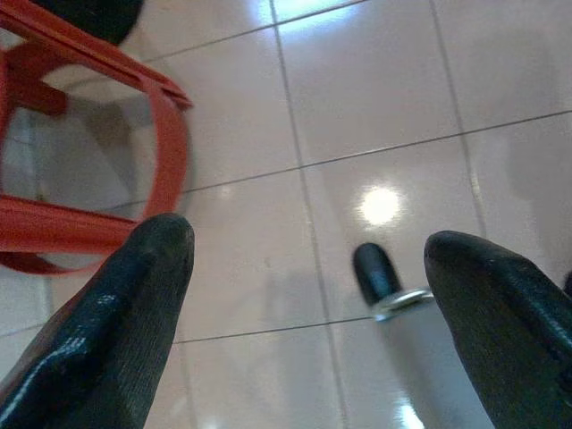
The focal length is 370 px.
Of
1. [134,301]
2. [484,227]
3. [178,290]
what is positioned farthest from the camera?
[484,227]

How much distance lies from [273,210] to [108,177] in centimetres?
41.2

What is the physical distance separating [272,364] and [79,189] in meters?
0.589

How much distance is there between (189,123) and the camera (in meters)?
0.753

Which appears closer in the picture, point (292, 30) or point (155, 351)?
point (155, 351)

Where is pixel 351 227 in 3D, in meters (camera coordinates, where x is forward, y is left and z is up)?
(0.658, -0.113, -0.025)

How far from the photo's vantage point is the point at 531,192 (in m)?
0.608

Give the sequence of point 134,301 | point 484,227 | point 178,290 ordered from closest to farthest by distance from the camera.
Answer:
point 134,301 → point 178,290 → point 484,227

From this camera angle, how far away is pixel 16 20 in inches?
16.51

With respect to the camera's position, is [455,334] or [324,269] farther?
[324,269]

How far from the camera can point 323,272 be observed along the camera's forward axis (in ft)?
2.194

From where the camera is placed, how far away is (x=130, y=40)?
2.691ft

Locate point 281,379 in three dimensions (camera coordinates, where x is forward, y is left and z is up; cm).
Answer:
(67.5, 1.5, -30.8)

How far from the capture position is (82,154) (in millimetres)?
850

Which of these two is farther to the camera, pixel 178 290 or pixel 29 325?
pixel 29 325

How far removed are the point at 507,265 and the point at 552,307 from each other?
1.2 centimetres

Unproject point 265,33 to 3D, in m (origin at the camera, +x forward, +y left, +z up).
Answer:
(0.732, 0.047, 0.364)

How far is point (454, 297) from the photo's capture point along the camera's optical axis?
8.9cm

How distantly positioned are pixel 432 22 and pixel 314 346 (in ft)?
2.086

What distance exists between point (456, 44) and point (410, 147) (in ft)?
0.667

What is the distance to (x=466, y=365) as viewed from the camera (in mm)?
86

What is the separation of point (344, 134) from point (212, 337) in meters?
0.464

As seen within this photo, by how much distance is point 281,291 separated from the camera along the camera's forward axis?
68.9 centimetres
